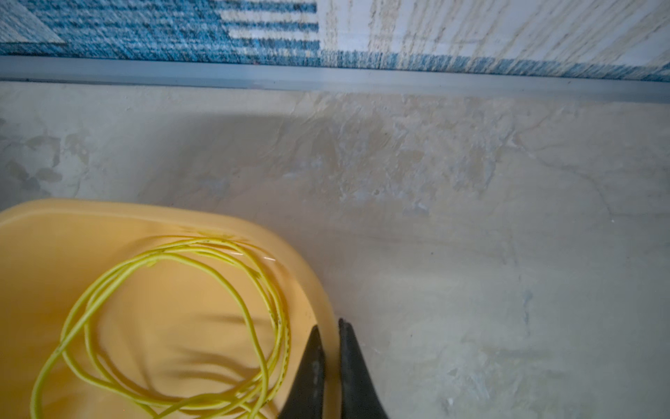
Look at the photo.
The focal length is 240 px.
Input: In the approach direction, what's the distance between the fingertips and the yellow bin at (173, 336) in inches? Roughly is fine. Just the number.
Output: 1
Input: need to line the fingers up with the yellow bin, which way, left or right?
Output: left
